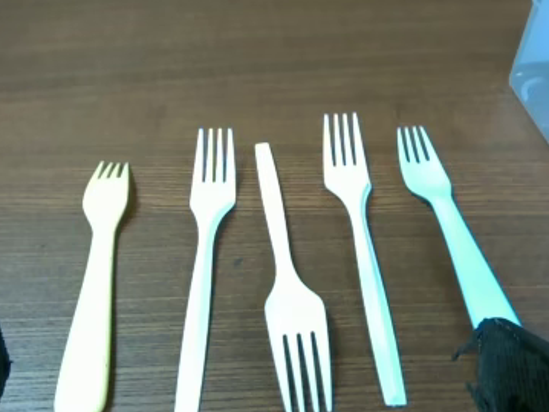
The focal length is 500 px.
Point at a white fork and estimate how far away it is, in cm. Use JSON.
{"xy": [346, 170], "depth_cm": 30.3}
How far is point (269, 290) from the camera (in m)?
0.252
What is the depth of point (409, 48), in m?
0.402
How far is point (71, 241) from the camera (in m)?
0.280
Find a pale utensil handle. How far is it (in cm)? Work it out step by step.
Location: (370, 279)
Opposite edges: (354, 209), (397, 405)
Apparent size = sqrt((397 - 354)^2 + (405 - 209)^2) = 201 px
Real size: about 10.4 cm
Distance from the camera = focal length * real size / apparent size = 500 * 10.4 / 201 = 25.9 cm
